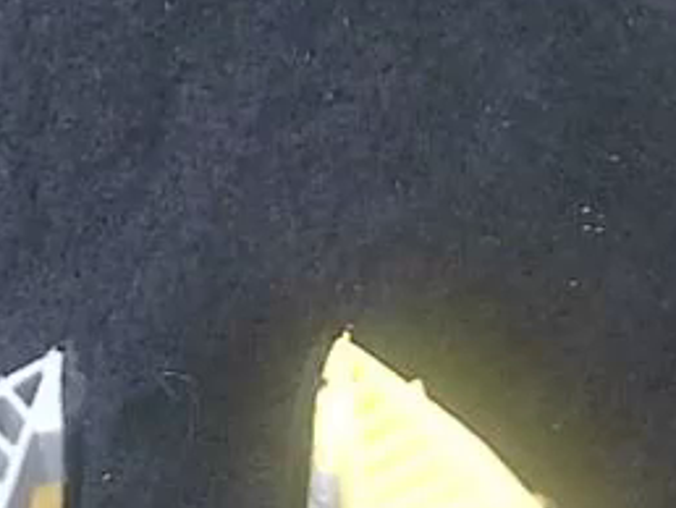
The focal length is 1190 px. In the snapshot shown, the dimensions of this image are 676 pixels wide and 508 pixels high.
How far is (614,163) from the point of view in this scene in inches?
6.19

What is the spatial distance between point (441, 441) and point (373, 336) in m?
0.04

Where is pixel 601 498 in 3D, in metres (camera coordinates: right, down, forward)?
(0.033, 0.031, 0.156)

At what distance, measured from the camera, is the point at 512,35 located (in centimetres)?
15.6

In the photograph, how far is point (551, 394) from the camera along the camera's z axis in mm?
156

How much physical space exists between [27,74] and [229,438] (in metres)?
0.05

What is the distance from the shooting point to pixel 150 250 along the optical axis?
14.9 cm

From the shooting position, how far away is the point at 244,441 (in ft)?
0.49

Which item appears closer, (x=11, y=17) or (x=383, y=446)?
(x=383, y=446)

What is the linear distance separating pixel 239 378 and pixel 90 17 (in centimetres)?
5.0

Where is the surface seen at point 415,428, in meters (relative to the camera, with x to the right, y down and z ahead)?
(0.007, 0.017, 0.118)

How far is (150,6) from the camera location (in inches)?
5.89

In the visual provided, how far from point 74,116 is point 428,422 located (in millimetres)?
61

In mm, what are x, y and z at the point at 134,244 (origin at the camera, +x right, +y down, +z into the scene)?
(-26, -1, 149)

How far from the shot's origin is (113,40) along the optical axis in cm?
14.9

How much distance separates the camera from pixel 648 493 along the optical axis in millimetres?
157

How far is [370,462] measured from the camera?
0.11m

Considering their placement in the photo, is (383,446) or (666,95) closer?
(383,446)

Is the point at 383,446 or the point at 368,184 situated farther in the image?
the point at 368,184

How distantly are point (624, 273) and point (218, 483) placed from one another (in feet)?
0.19
